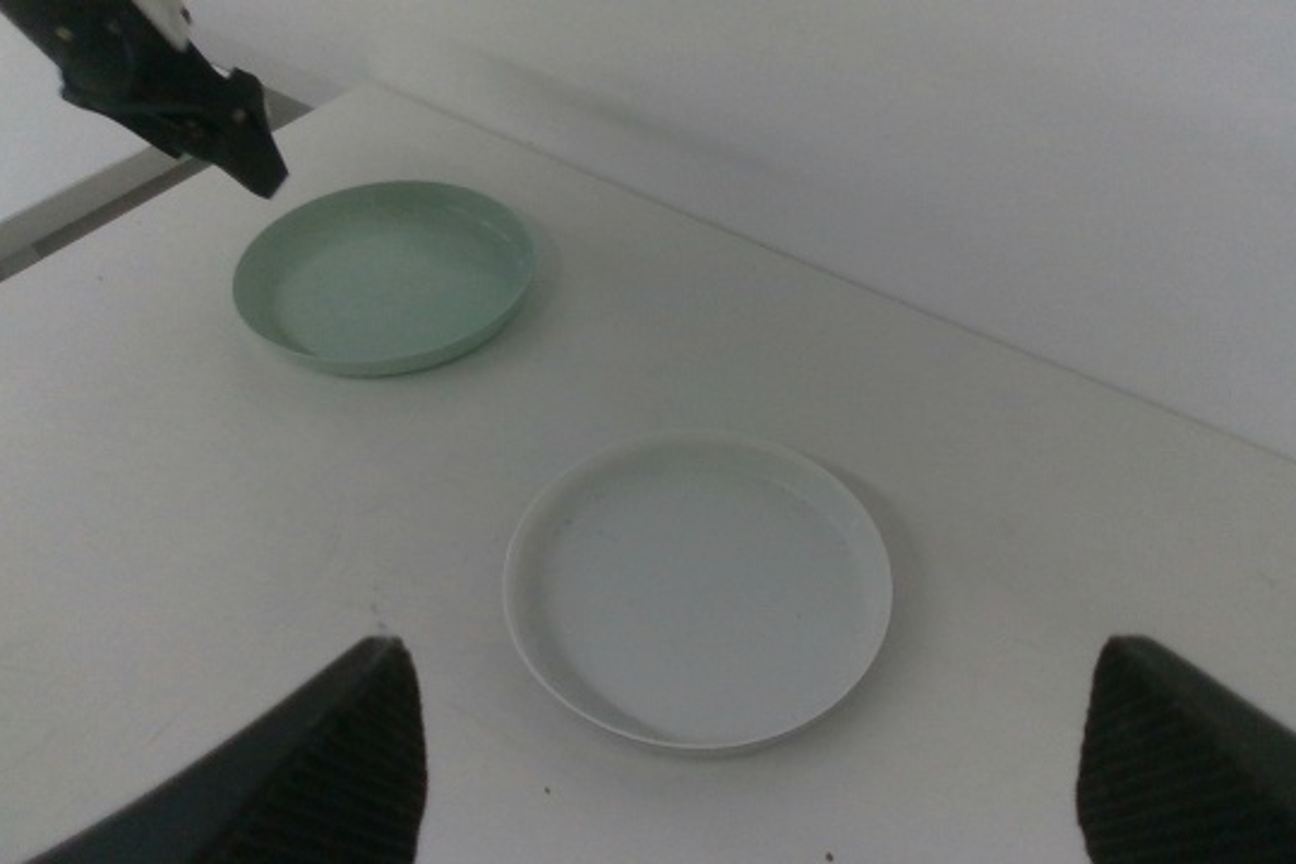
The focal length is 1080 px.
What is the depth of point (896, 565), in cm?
56.2
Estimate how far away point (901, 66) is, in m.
0.596
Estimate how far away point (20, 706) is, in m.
0.497
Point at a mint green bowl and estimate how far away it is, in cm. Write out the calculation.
Location: (387, 274)
Opposite edges: (234, 279), (529, 279)
Size in pixels = 529 - 234 = 295 px
True size ~ 17.9 cm
Depth = focal length * true size / size in pixels = 1080 * 17.9 / 295 = 65.5 cm
